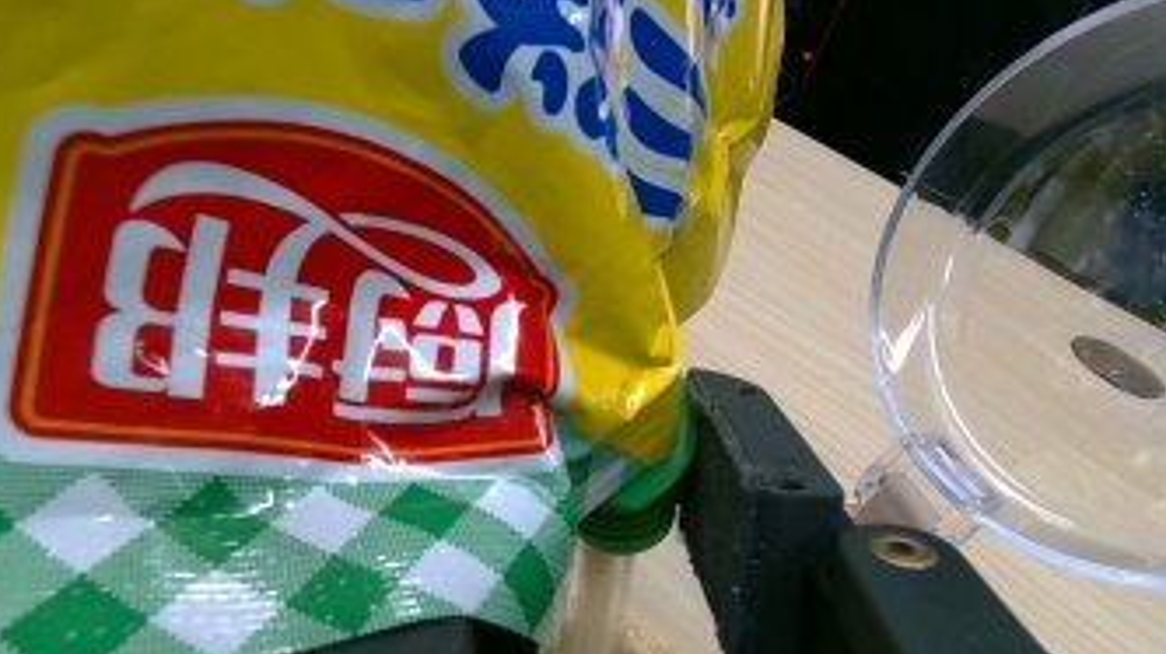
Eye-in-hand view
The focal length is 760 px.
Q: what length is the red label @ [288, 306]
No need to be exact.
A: 4 cm.
